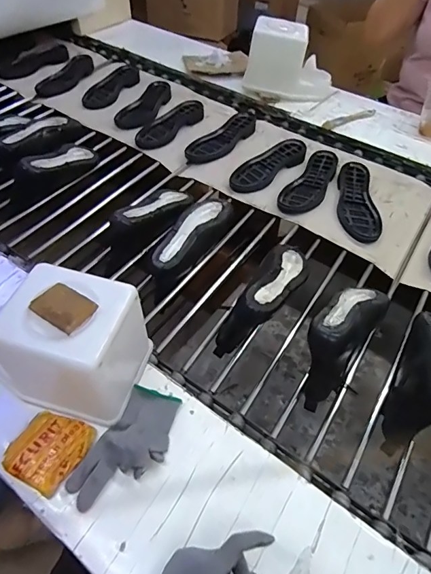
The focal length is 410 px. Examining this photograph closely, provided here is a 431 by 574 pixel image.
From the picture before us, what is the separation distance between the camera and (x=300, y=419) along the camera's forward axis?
2.594ft

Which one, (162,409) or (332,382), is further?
(332,382)

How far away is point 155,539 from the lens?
49.9 centimetres

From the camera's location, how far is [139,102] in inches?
46.62

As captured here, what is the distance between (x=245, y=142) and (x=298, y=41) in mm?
323

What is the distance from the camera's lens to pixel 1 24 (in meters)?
1.258

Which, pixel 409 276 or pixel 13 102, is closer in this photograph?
pixel 409 276

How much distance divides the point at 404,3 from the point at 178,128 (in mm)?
676

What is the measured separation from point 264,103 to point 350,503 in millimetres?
1052

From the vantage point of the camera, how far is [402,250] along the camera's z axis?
2.839ft

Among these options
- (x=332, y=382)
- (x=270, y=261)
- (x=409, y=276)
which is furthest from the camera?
(x=409, y=276)

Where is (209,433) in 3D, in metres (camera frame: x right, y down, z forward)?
(-0.008, 0.203, 0.575)

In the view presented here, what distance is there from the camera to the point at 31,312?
50.0 cm

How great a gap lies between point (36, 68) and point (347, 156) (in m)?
1.079

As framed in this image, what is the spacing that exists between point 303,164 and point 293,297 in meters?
0.343

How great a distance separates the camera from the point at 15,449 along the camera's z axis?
53.7cm

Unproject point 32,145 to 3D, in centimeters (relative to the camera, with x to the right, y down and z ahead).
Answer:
(-44.5, -34.6, 99.2)

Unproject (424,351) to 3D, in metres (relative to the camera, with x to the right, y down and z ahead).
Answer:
(0.322, 0.099, 0.624)

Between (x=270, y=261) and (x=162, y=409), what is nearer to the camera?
(x=162, y=409)

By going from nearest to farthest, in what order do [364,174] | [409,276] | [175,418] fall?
[175,418]
[409,276]
[364,174]

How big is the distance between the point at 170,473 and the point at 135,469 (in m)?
0.047

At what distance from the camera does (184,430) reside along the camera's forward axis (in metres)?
0.576

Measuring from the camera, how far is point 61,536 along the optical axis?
1.619ft
